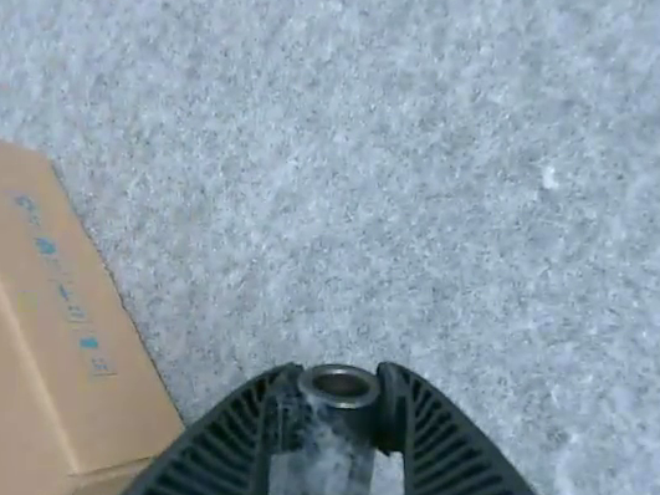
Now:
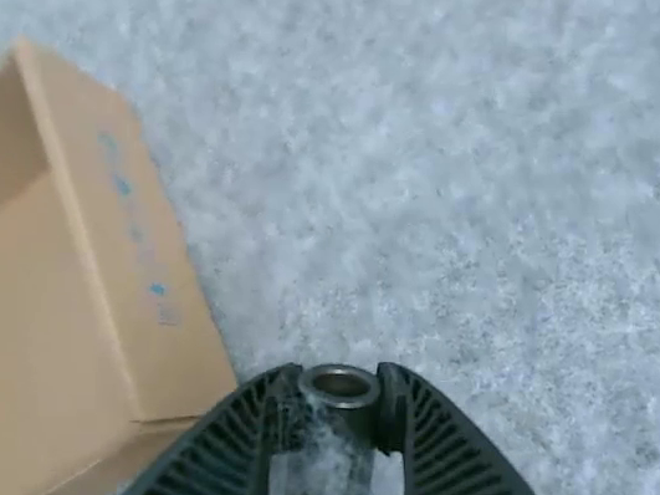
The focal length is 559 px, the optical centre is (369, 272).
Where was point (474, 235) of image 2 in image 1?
[384, 254]
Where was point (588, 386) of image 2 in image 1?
[500, 381]
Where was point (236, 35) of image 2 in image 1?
[145, 85]
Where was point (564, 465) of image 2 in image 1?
hidden
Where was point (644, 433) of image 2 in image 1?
[552, 419]
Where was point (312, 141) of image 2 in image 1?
[227, 180]
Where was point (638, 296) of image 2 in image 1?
[534, 293]
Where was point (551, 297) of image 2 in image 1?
[458, 304]
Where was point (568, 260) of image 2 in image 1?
[470, 267]
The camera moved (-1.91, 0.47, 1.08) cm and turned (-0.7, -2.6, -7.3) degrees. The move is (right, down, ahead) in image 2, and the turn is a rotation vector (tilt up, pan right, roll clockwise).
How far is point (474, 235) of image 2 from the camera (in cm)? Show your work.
Same point in image 1: (384, 254)
Lens distortion: small
With the camera's turn undone = (384, 254) rotated by (0.7, 2.6, 7.3) degrees = (412, 251)
Parallax in x = 412 - 474 = -62 px
Pixels from centre = 412 - 369 = 43 px
Depth = (focal length * move right - pixels from centre * move ahead) / parallax = (559 * (-1.91) - 43 * 1.08) / (-62) = (-1067.69 - 46.44) / (-62) = -1114.13 / (-62) = 18.0 cm
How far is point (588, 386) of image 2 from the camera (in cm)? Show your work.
Same point in image 1: (500, 381)
Lens distortion: small
With the camera's turn undone = (500, 381) rotated by (0.7, 2.6, 7.3) degrees = (512, 393)
Parallax in x = 512 - 588 = -76 px
Pixels from centre = 512 - 369 = 143 px
Depth = (focal length * move right - pixels from centre * move ahead) / parallax = (559 * (-1.91) - 143 * 1.08) / (-76) = (-1067.69 - 154.44) / (-76) = -1222.13 / (-76) = 16.1 cm
